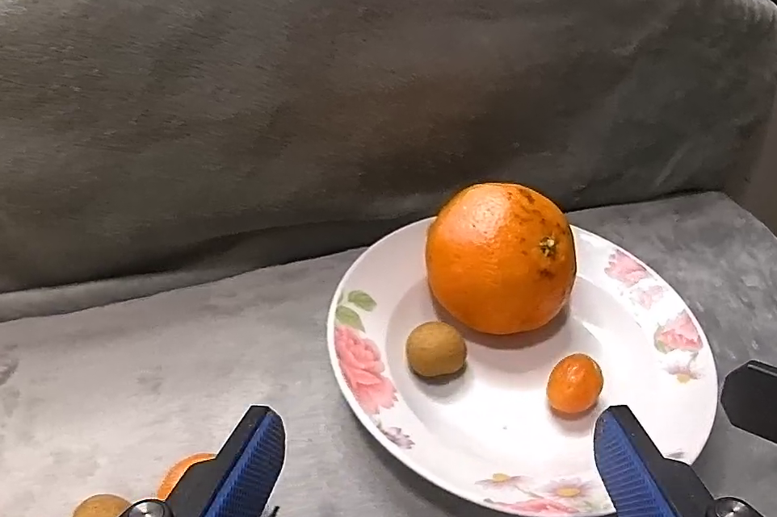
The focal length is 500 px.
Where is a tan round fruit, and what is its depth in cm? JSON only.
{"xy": [433, 350], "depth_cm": 21.3}
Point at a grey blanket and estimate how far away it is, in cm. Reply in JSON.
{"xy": [182, 73], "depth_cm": 17.7}
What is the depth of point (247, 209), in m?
0.239
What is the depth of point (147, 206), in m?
0.212
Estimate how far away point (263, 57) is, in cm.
18.9
